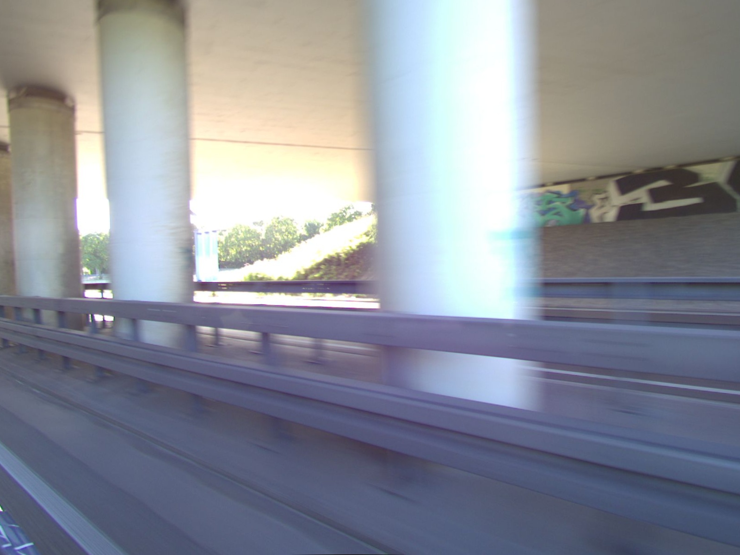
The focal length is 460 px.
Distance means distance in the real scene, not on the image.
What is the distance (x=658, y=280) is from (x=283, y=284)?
512 cm

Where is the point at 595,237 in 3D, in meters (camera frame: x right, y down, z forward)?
(10.96, -1.91, 22.99)

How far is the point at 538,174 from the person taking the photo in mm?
23926

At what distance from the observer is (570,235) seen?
23967 mm

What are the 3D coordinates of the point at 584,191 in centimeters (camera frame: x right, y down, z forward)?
(1146, -447, 2518)

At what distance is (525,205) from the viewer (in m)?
27.2

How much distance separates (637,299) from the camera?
4125 millimetres

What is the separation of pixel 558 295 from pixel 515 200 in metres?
8.67

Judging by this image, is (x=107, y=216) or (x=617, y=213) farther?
(x=617, y=213)

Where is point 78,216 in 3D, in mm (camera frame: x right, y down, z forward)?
(-6859, -1384, 10582)

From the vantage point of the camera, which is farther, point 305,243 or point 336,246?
point 305,243

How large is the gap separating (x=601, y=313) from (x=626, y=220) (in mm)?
24076

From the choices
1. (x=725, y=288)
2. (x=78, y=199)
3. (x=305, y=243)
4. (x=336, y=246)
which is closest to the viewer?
(x=725, y=288)

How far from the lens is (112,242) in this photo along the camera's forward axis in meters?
6.55

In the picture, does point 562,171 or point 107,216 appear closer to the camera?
point 107,216

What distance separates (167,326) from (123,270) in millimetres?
997

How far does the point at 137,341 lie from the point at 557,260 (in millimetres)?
19322

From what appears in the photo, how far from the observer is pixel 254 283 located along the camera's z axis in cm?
792

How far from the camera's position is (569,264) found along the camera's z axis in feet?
72.3

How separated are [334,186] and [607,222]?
14.0m

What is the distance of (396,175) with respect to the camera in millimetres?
3323

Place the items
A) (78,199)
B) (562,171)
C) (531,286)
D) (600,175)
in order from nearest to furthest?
(78,199)
(531,286)
(562,171)
(600,175)

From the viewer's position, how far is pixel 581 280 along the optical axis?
20784mm
